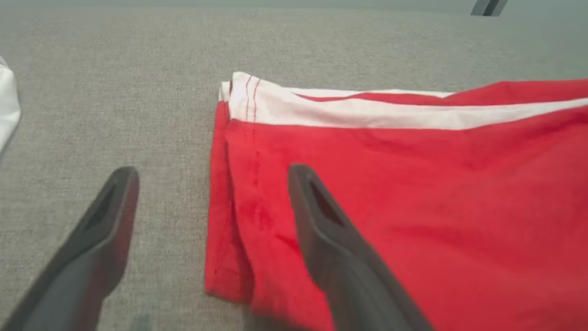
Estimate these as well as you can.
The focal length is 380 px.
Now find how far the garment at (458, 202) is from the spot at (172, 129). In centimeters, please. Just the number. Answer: 15.9
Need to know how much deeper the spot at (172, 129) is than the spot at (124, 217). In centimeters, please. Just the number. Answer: 13.6
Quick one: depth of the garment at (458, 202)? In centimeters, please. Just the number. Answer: 20.6
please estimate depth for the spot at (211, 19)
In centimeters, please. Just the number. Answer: 34.1
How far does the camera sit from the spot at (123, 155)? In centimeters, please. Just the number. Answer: 19.6
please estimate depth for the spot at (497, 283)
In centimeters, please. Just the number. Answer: 17.3
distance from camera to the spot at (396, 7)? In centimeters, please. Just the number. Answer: 74.5
